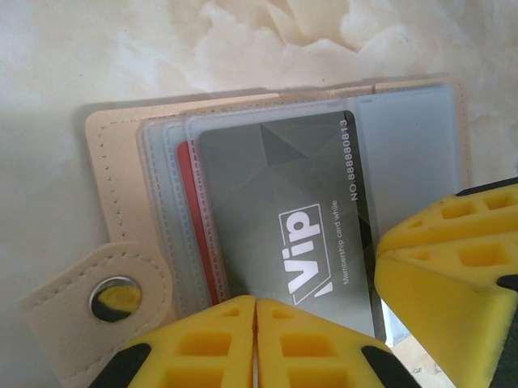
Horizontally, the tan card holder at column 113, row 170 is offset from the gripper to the left.
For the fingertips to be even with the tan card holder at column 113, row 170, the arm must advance 10 millimeters.
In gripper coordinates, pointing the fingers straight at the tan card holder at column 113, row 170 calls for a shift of 38 millimeters left and 41 millimeters up.
